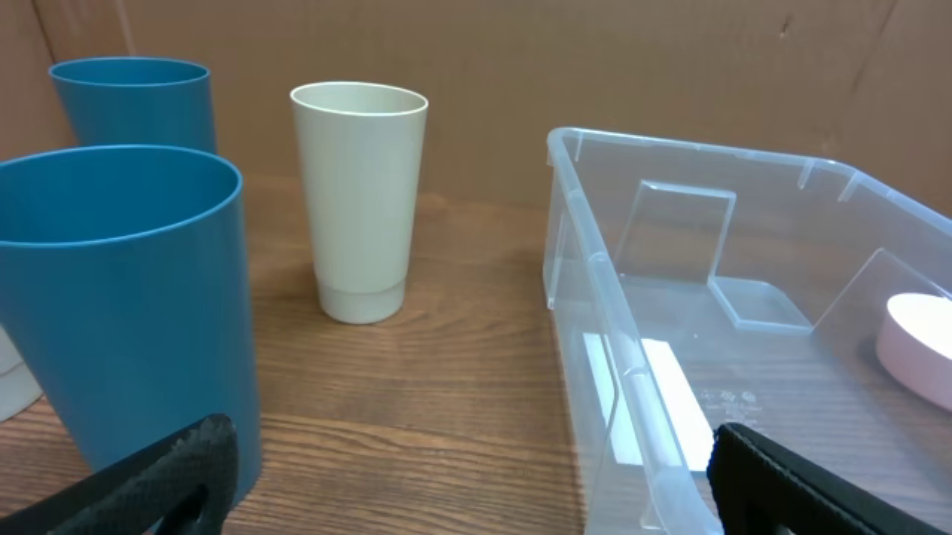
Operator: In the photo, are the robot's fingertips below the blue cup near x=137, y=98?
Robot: yes
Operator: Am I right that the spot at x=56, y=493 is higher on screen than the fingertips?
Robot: no
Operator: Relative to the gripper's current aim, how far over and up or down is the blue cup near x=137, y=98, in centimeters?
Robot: 20.6 centimeters left and 3.7 centimeters up
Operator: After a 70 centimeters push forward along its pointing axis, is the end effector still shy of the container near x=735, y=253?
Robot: no
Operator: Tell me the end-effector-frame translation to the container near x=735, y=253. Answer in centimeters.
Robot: 24.1 centimeters right, 11.3 centimeters down and 34.0 centimeters forward
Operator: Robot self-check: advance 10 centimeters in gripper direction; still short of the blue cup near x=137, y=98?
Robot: yes
